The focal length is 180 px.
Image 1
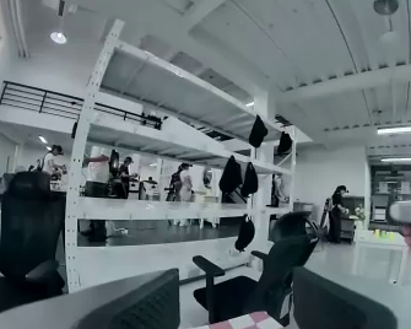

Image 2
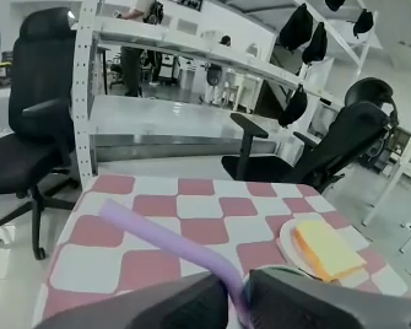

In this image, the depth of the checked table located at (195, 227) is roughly 0.32m.
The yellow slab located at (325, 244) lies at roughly 0.27m from the camera.
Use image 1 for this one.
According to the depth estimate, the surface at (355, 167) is 3.94m from the camera.
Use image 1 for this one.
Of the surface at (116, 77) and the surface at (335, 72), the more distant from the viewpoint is the surface at (335, 72).
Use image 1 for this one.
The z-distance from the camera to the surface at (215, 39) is 1.90m.
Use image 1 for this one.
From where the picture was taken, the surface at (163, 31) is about 1.56m away.
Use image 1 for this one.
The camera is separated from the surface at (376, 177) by 3.86m.
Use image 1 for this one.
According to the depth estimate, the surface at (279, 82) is 2.56m from the camera.
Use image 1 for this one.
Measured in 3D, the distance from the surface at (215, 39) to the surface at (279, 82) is 1.21m.
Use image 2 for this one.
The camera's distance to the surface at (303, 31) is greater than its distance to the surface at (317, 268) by 0.52m.
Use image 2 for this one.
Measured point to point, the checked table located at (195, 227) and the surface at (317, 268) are 0.22m apart.
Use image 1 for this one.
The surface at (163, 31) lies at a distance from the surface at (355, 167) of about 5.11m.
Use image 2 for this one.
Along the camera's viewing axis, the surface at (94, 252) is 0.24m out.
